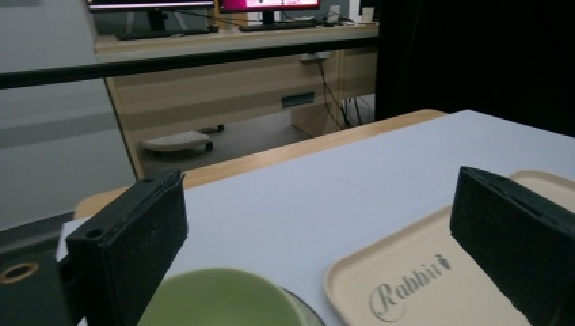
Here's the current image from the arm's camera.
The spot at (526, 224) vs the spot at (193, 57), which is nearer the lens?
spot at (526, 224)
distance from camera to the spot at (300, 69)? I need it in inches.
60.2
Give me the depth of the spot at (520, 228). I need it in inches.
2.7
